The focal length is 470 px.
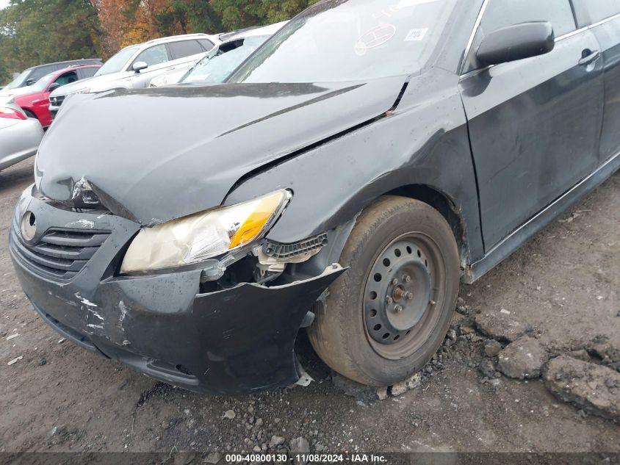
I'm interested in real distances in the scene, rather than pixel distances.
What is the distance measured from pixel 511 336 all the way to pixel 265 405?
1.21 m

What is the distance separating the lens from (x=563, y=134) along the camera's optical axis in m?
2.51

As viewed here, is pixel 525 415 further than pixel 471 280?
No

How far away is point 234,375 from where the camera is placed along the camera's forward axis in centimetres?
165

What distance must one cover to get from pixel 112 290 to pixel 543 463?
5.31 ft

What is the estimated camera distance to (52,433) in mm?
2085

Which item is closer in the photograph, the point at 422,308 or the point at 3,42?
the point at 422,308

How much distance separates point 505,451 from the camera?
67.6 inches

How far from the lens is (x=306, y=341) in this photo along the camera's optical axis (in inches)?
81.0

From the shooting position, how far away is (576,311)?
2390 millimetres

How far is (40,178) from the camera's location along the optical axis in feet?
6.77

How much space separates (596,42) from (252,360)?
2.68m

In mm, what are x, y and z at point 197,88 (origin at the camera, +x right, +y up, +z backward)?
(-586, 753, -2462)

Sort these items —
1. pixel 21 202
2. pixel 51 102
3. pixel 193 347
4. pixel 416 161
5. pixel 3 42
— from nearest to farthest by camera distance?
1. pixel 193 347
2. pixel 416 161
3. pixel 21 202
4. pixel 51 102
5. pixel 3 42

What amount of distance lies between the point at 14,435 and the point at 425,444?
179cm

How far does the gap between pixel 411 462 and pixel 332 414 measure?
1.25 feet

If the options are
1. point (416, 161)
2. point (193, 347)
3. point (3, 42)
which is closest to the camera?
point (193, 347)

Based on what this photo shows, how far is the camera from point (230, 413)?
205cm

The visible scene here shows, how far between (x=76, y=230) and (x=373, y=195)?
1.11 m

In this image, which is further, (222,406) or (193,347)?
(222,406)

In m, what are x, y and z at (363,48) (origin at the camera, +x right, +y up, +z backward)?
(0.27, 0.93, -2.37)

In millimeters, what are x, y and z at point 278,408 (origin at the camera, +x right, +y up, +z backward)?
(-138, -761, -2041)

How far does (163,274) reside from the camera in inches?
60.8
